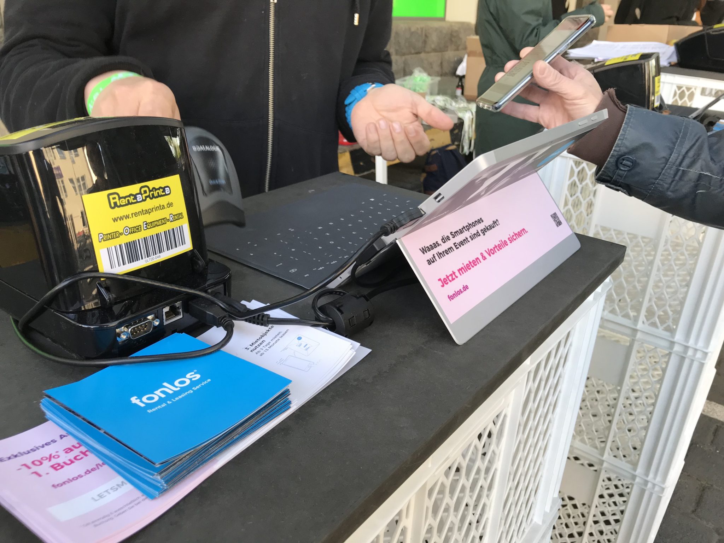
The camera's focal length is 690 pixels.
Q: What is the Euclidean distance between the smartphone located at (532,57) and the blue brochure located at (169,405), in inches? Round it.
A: 21 in
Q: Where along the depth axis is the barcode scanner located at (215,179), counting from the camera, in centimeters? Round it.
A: I'd estimate 71 cm.
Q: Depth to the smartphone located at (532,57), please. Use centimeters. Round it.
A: It's about 75 cm away.
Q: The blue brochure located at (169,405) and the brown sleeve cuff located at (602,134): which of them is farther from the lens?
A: The brown sleeve cuff is further.
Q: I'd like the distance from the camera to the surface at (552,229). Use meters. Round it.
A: 0.70 m, roughly.
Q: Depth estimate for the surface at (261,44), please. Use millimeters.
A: That's 903 mm.
